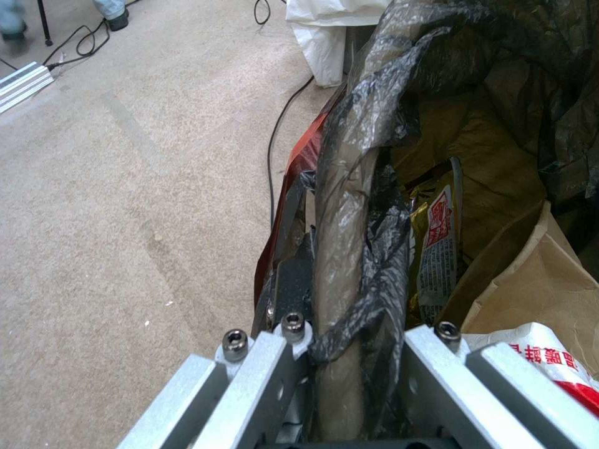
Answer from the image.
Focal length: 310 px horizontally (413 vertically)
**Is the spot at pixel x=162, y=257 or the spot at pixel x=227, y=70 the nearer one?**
the spot at pixel x=162, y=257

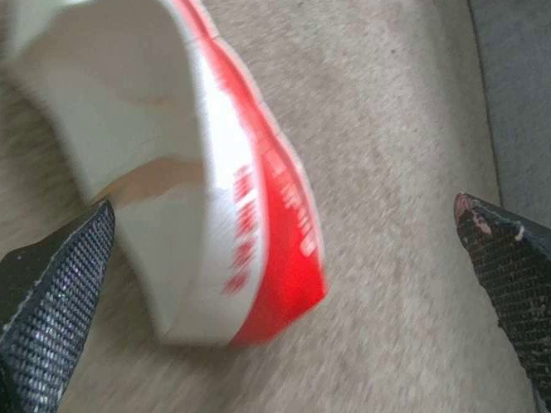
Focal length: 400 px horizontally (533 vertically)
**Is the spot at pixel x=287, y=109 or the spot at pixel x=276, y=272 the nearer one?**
the spot at pixel x=276, y=272

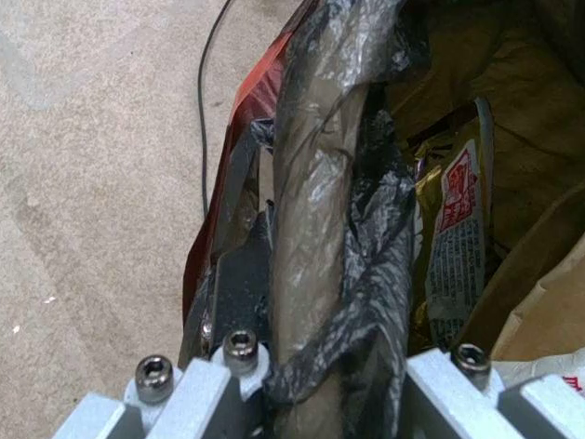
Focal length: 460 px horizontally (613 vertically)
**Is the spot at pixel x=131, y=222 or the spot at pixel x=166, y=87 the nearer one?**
the spot at pixel x=131, y=222

